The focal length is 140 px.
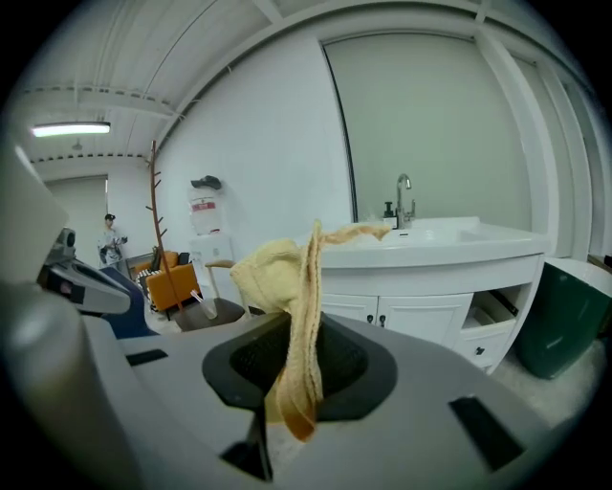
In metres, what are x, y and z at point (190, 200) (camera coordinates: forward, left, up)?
(1.023, 0.997, 0.366)

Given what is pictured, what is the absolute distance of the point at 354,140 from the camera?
31.15 inches

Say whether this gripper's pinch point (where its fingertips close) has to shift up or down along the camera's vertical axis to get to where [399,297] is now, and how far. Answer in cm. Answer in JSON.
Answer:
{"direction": "down", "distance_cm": 9.7}

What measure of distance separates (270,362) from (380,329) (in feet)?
0.225

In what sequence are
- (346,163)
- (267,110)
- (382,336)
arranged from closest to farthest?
1. (382,336)
2. (346,163)
3. (267,110)

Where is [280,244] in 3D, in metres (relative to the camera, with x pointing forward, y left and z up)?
(0.102, 0.018, -0.001)

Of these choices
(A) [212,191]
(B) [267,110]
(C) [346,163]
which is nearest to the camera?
(C) [346,163]

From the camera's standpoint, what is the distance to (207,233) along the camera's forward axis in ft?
3.702

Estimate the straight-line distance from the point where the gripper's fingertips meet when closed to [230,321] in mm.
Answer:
766

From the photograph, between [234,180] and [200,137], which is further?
[200,137]

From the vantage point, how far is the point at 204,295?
45.67 inches

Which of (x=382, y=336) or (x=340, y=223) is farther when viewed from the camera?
(x=340, y=223)

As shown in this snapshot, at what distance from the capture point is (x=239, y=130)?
1.008 metres

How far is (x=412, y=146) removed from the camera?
664 millimetres

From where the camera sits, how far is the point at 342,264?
1.167 ft

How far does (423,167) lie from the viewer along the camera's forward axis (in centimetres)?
66.6

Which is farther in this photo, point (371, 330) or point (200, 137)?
point (200, 137)

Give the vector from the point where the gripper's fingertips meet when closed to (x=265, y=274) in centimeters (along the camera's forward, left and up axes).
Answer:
(-0.8, 2.2, 3.1)

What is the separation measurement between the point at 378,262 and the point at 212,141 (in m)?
1.808

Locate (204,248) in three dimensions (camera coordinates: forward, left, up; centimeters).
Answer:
(103.0, 83.0, -4.4)

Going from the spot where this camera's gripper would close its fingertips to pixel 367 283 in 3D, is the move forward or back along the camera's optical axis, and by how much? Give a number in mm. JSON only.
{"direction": "forward", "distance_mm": 267}

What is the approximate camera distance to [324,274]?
414mm

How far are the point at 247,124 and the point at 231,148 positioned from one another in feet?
0.821

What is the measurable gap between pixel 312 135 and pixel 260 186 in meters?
0.510

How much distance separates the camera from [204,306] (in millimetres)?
653

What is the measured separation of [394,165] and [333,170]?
1.252ft
